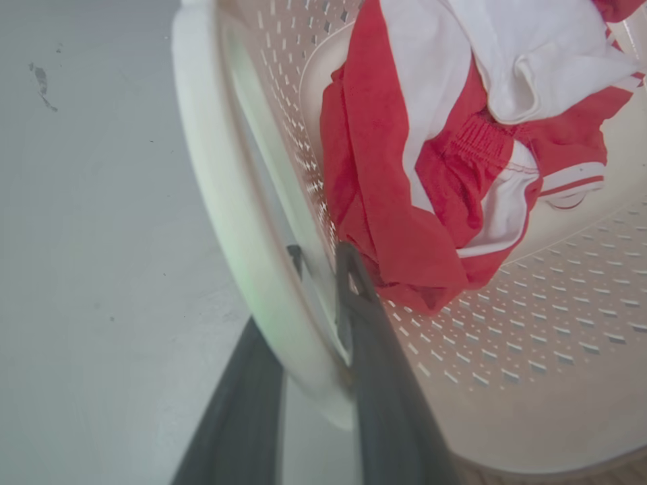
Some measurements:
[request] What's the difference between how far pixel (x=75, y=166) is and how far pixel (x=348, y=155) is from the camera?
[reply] roughly 0.055 meters
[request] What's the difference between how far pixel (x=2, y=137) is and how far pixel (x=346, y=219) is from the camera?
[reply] roughly 0.038 meters
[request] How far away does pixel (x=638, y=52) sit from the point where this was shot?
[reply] roughly 0.219 meters
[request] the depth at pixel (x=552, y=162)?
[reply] roughly 0.209 meters
